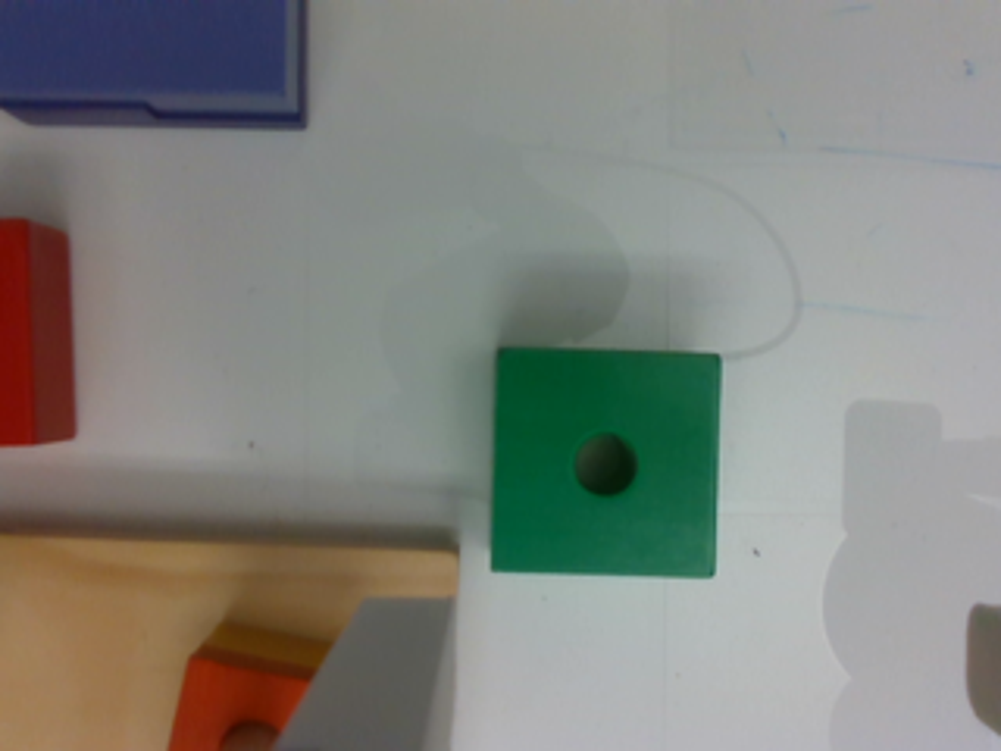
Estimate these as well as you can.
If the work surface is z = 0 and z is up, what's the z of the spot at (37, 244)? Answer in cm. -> 2.2
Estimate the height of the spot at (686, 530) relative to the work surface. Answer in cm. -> 3.1
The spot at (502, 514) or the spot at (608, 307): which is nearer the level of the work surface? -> spot at (608, 307)
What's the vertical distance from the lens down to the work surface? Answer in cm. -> 28.2
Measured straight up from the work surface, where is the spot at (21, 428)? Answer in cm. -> 2.7
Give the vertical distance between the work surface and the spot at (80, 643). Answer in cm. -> 1.8
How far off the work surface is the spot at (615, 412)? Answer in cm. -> 3.1
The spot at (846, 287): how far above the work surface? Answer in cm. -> 0.0
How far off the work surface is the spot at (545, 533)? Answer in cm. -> 3.0
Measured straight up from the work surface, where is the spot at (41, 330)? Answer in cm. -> 2.1
